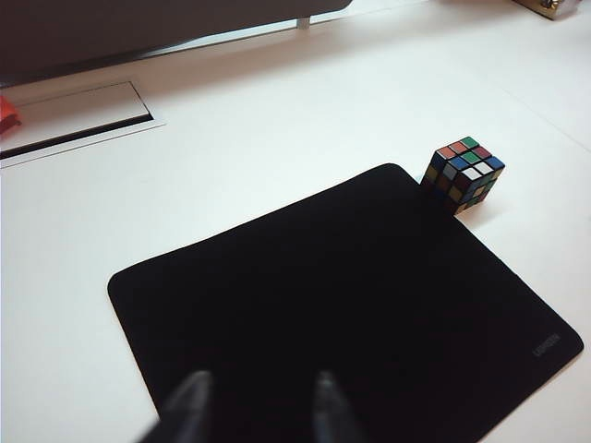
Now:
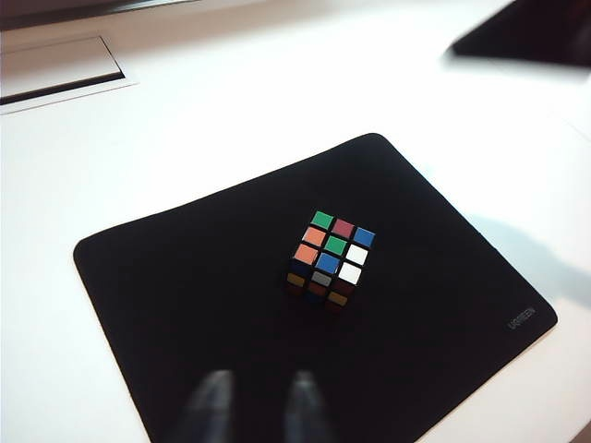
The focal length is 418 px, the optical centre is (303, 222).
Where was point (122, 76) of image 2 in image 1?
[151, 117]
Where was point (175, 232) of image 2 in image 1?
[201, 264]
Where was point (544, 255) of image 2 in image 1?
[567, 280]
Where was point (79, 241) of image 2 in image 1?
[115, 273]
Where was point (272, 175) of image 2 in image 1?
[293, 207]
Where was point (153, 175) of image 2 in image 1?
[180, 210]
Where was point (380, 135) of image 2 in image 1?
[395, 164]
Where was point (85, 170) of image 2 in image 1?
[117, 207]
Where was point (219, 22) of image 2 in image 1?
[239, 64]
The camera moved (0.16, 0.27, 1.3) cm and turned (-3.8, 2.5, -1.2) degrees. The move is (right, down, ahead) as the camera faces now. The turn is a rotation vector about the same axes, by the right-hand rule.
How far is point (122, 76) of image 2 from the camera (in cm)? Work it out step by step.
In image 1: (151, 117)
Lens distortion: small
With the camera's turn undone = (151, 117) rotated by (3.8, -2.5, 1.2) degrees = (129, 81)
Parallax in x = 129 − 122 = 7 px, too small to triangulate
Estimated depth ≈ 50.9 cm
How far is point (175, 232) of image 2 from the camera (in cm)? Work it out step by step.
In image 1: (201, 264)
Lens distortion: small
With the camera's turn undone = (201, 264) rotated by (3.8, -2.5, 1.2) degrees = (181, 234)
Parallax in x = 181 − 175 = 6 px, too small to triangulate
Estimated depth ≈ 39.4 cm
